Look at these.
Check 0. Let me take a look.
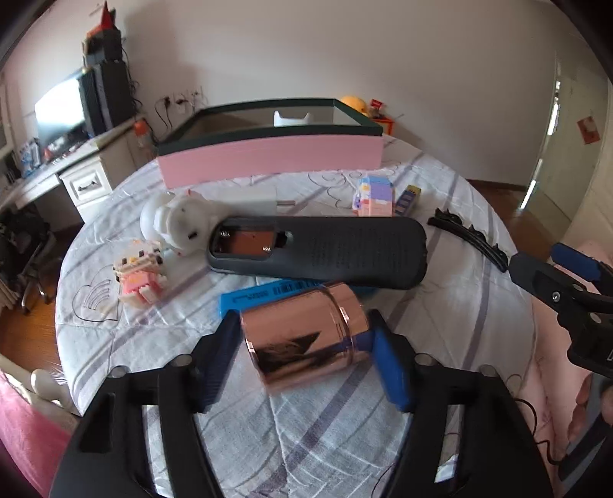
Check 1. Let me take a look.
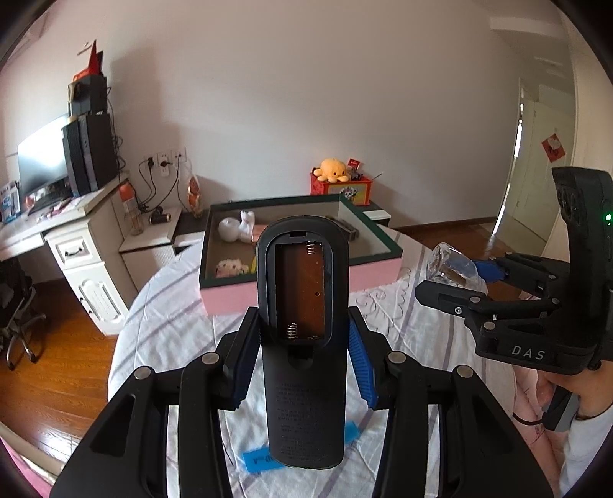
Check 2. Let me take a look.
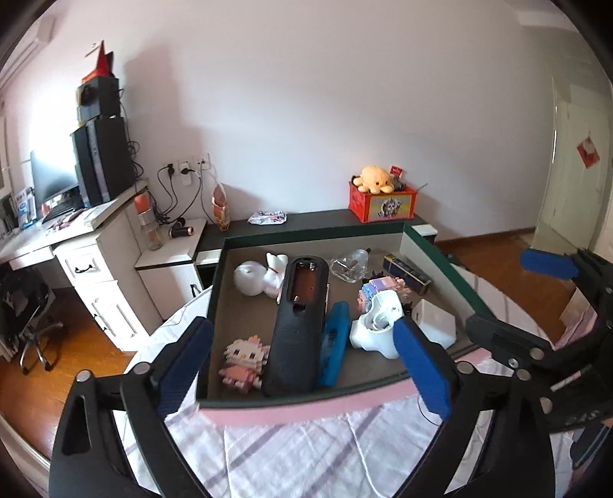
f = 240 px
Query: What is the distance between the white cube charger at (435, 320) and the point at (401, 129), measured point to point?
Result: 128.4 cm
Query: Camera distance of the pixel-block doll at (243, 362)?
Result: 18.9 cm
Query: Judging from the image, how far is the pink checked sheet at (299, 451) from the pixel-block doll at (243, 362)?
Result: 9.4 cm
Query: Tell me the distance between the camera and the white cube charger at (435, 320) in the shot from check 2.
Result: 20.9 cm
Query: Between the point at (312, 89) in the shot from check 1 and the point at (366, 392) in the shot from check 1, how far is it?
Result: 144.4 cm
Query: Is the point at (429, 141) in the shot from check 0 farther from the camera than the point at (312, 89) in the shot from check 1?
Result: yep
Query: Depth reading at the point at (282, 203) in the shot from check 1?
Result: 47.5 cm
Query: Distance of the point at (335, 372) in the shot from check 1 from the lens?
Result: 9.8 cm
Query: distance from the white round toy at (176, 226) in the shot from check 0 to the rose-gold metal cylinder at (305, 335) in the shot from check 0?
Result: 11.9 cm
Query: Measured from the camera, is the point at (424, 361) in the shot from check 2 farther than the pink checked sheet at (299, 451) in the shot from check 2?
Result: nope
